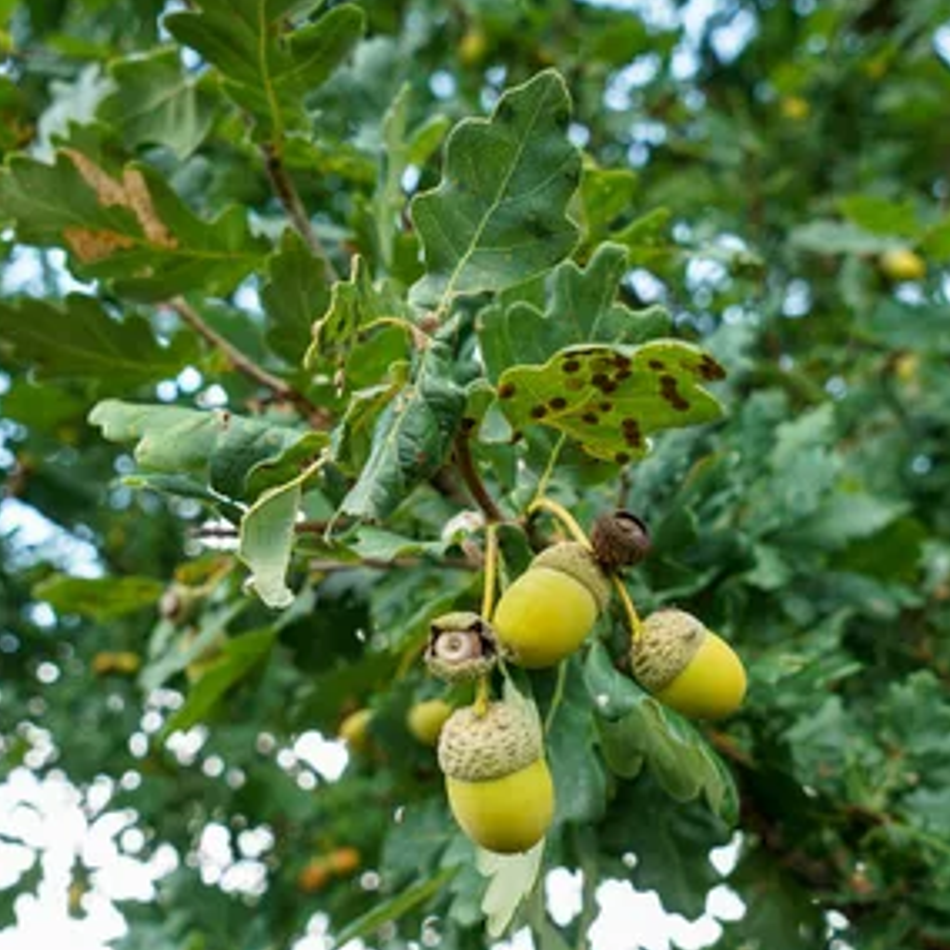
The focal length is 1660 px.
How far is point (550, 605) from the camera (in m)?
0.31
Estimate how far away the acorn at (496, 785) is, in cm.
30.2
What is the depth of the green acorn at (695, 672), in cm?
32.6
